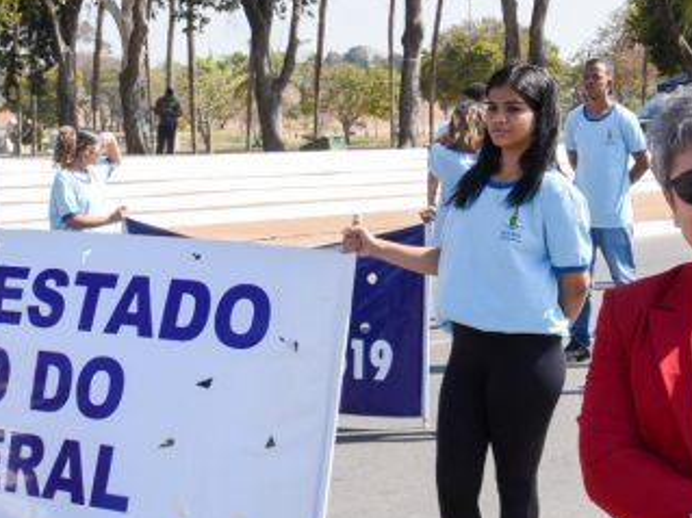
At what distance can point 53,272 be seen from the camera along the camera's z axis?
18.8ft

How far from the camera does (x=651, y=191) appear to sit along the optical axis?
32382mm

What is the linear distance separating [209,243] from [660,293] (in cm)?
300

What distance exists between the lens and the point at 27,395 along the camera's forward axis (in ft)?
18.7

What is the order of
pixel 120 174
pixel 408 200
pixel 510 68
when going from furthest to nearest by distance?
1. pixel 408 200
2. pixel 120 174
3. pixel 510 68

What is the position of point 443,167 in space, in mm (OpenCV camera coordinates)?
(597, -559, 9700)

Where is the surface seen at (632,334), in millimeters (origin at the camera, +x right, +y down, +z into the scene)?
(453, 120, 2515)

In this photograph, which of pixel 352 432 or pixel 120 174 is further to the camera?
pixel 120 174

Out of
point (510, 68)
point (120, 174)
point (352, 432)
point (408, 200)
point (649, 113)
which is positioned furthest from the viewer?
point (408, 200)

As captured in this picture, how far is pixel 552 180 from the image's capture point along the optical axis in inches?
204

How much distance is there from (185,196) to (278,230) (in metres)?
1.83

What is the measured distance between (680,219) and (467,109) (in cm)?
642

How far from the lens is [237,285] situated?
5.39 metres

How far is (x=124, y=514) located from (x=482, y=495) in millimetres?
2091

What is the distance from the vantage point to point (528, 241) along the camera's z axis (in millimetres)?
5141

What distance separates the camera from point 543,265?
202 inches

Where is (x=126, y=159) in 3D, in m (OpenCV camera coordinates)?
(-3.45, -1.57, 24.79)

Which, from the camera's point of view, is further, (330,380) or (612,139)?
(612,139)

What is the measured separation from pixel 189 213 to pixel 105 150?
12.4 meters

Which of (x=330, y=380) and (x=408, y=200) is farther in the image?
(x=408, y=200)

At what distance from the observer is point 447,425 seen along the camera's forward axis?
5056 millimetres

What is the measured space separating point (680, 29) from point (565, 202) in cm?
4842

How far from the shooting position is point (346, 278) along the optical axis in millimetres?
5288
